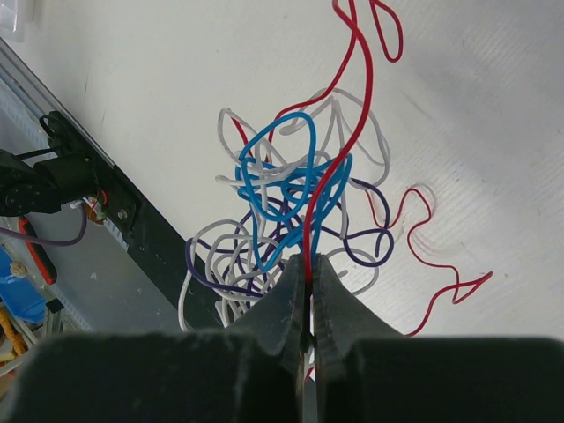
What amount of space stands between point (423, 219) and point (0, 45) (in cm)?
66.0

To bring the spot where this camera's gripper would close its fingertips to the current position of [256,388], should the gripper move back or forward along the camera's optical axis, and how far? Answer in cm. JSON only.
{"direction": "back", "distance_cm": 10.8}

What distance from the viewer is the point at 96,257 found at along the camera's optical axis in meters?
0.685

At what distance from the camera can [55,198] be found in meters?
0.530

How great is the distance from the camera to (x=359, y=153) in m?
0.309

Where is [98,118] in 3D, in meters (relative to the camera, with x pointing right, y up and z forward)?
(-0.238, 0.121, 0.516)

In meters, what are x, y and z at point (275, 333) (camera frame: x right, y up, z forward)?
(-0.001, -0.024, 0.075)

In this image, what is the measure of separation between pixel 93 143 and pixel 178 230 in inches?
7.10

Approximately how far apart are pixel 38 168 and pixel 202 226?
240 mm

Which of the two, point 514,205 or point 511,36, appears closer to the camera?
point 511,36

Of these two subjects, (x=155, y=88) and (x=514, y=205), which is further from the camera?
(x=155, y=88)

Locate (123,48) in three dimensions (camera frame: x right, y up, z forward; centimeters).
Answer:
(-17.3, 18.0, 43.4)

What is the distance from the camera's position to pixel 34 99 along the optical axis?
60.0 centimetres

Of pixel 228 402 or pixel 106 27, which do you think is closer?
pixel 228 402

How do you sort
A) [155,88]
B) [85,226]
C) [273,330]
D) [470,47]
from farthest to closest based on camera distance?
[85,226], [155,88], [470,47], [273,330]

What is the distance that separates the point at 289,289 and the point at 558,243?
233mm

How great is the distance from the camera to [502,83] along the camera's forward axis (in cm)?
23.1

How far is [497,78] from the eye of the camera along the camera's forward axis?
23.2 centimetres

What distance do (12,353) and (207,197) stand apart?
8.755 ft

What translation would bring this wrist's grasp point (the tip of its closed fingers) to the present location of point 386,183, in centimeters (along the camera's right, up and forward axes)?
(7.4, 4.2, 15.5)

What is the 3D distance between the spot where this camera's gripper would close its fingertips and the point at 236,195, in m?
0.275

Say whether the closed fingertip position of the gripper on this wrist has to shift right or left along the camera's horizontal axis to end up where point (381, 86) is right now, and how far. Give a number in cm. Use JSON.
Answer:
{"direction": "right", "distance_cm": 6.3}

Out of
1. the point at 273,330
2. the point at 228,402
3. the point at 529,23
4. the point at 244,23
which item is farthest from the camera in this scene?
the point at 244,23

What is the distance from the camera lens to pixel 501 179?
9.87 inches

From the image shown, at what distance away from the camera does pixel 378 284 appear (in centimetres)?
34.6

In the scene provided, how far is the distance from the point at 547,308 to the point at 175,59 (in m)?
0.398

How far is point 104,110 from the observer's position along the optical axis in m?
0.500
